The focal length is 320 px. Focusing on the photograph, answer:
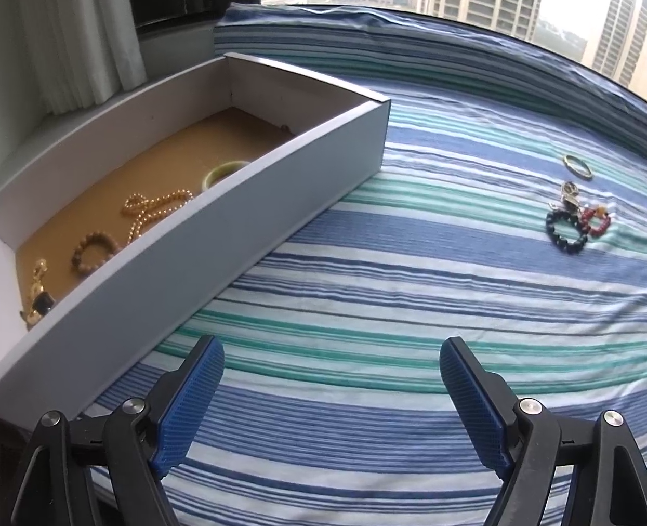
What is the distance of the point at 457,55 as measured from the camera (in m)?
0.515

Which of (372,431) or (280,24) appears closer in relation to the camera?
(372,431)

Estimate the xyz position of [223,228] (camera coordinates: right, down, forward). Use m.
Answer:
(-0.077, -0.026, 0.238)

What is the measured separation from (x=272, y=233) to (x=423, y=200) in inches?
7.12

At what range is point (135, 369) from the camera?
0.763 ft

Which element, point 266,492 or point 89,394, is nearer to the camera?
point 266,492

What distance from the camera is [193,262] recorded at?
23.2 cm

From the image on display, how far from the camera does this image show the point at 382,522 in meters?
0.167

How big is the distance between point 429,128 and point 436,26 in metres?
0.302

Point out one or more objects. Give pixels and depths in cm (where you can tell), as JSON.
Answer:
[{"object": "black bead bracelet", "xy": [564, 231]}, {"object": "striped cloth", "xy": [411, 275], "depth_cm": 29.3}, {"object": "gold bead chain", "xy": [154, 211]}, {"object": "pale green bangle", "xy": [224, 172]}, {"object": "gold charm", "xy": [35, 293]}, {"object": "red bead bracelet", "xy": [595, 220]}]

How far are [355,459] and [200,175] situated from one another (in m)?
0.357

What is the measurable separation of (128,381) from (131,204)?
22.8 centimetres

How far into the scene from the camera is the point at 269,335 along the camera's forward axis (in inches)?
10.14

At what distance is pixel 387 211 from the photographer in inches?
13.52

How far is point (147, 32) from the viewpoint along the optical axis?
0.602m

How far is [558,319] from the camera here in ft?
0.848

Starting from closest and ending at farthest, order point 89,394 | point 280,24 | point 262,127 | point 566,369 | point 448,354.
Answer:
point 448,354 < point 89,394 < point 566,369 < point 262,127 < point 280,24

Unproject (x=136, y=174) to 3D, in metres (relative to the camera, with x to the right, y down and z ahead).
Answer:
(-0.264, -0.123, 0.386)
